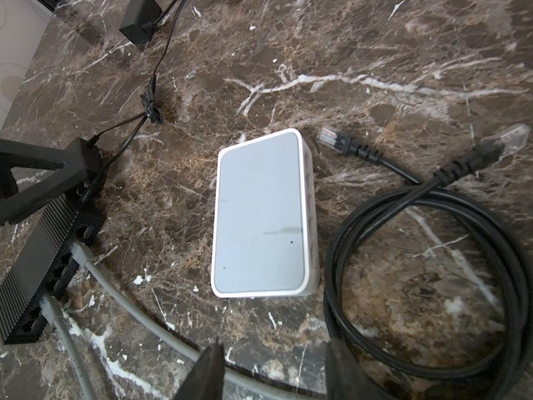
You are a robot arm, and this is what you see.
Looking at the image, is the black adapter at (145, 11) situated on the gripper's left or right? Left, no doubt.
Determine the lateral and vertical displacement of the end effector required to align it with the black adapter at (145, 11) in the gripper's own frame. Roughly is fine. Aligning the claw with the black adapter at (145, 11) in gripper coordinates takes 6 inches left and 5 inches up.
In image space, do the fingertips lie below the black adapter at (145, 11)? Yes.
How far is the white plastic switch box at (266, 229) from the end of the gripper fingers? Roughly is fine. About 3 inches from the white plastic switch box at (266, 229).
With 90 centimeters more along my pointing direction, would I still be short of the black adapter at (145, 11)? no
